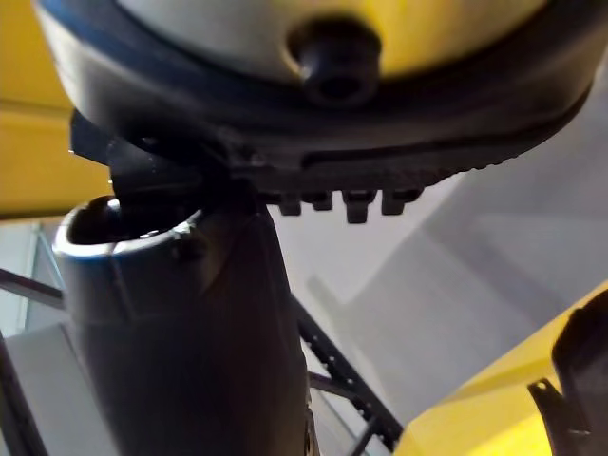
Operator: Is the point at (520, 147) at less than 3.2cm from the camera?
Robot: nope
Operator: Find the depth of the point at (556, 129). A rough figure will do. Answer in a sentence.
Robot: Its depth is about 6cm.
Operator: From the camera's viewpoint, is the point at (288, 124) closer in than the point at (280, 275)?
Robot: yep
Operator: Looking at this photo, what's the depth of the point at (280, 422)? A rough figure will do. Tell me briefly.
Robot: 7cm, roughly.
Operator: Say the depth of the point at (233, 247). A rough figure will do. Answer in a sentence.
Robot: It's 6cm away.
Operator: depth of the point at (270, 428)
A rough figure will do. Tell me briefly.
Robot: Depth: 7cm.
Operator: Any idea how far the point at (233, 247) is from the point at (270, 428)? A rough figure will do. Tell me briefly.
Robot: Best guess: 4cm.
